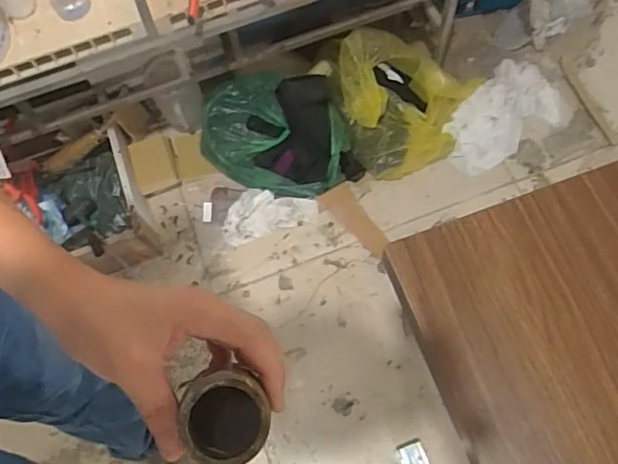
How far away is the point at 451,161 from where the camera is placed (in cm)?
139.3

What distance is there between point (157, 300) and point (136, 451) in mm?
825

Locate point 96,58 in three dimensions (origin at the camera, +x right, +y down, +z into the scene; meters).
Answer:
(-0.407, -0.332, 1.037)

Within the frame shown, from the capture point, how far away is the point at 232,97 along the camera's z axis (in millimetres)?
1319

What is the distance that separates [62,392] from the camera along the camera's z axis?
0.777m

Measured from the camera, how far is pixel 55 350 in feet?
2.412

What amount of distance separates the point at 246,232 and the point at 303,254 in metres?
0.153

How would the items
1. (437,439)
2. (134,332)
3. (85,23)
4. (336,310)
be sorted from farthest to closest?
(336,310)
(437,439)
(85,23)
(134,332)

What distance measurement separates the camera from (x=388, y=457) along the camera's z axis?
1146 mm

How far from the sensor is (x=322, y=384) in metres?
1.211

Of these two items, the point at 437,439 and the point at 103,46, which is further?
the point at 437,439

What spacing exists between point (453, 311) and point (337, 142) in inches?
36.69

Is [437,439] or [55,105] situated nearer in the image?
[437,439]

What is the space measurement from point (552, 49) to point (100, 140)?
1.246 meters

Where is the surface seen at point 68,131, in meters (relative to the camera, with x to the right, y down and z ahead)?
(-0.590, -0.246, 1.331)

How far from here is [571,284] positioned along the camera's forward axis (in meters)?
0.443

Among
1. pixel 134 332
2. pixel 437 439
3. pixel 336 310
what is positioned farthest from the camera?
pixel 336 310

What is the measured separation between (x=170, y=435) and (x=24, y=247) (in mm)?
148

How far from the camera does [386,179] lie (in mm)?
1392

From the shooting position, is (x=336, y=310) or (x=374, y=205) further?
(x=374, y=205)

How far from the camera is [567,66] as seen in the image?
150.9 centimetres

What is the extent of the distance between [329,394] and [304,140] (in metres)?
0.592

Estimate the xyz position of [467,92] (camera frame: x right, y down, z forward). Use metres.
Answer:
(0.418, -0.367, 1.430)
